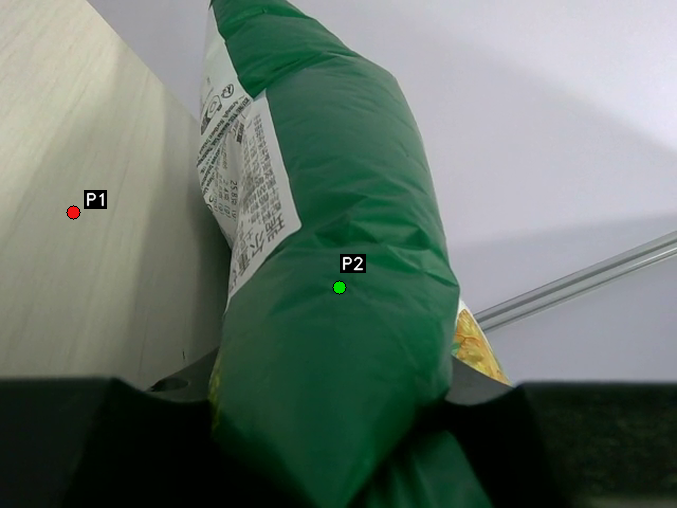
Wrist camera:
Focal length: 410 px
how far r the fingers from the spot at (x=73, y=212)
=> Roughly 90 mm.
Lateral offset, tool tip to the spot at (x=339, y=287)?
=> Right 2 mm.
